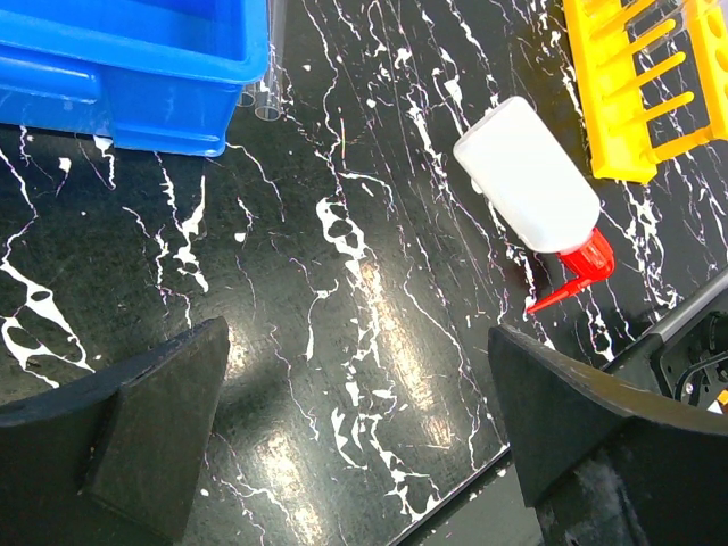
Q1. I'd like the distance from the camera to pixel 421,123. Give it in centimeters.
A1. The depth is 32.5 centimeters.

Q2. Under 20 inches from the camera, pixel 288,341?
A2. yes

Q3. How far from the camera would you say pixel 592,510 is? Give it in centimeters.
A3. Somewhere near 8.4 centimeters.

